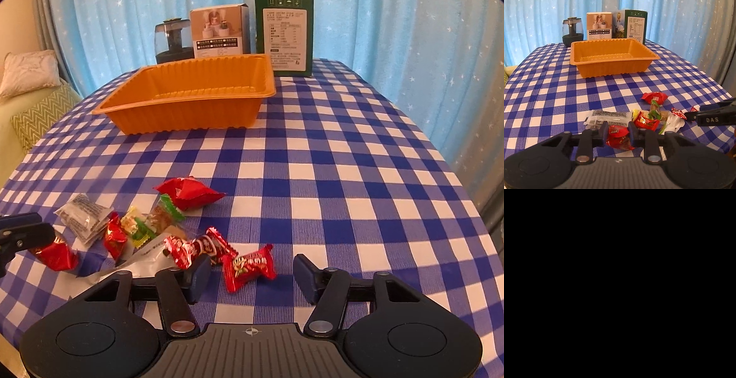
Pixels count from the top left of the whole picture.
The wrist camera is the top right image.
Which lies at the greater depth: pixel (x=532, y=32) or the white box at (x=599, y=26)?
pixel (x=532, y=32)

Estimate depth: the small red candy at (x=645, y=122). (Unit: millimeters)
around 215 mm

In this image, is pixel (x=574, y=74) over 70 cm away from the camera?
no

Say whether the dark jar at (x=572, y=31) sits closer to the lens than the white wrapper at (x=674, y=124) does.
no

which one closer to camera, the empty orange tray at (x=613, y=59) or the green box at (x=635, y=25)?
the empty orange tray

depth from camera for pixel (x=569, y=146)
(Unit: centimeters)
around 8.1 cm

